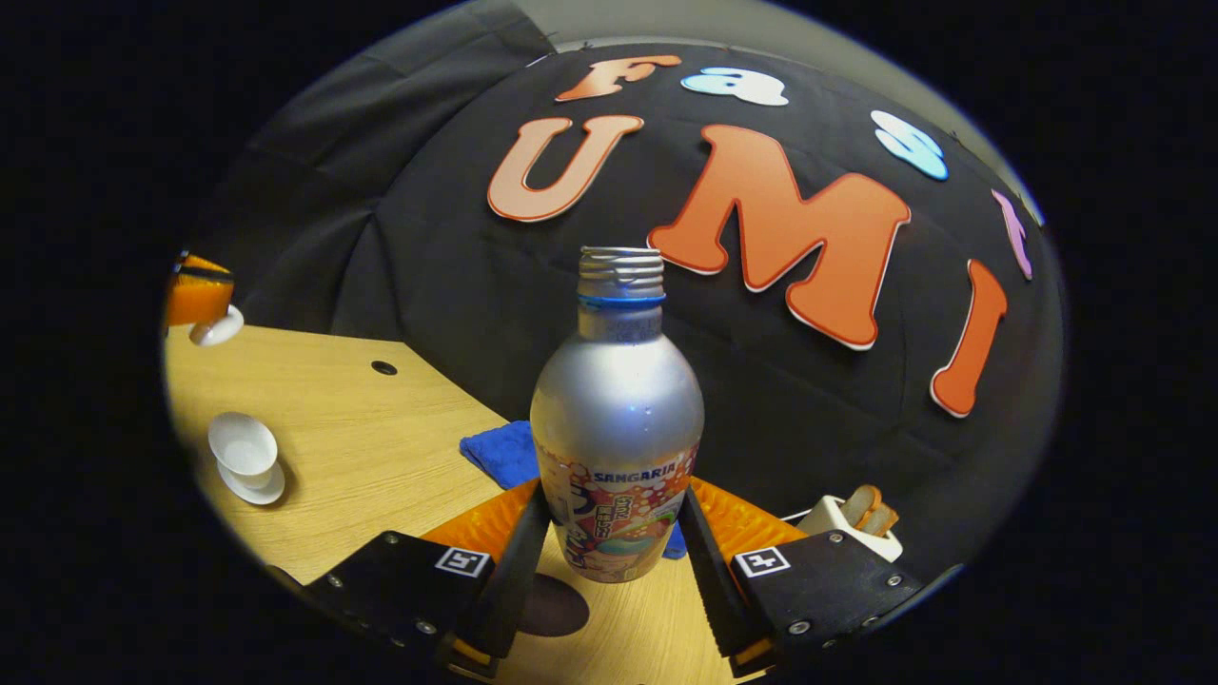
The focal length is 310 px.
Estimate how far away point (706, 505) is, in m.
0.11
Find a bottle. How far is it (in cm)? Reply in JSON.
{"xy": [615, 412], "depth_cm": 8.4}
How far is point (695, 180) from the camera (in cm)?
39.4
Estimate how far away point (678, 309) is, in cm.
41.4
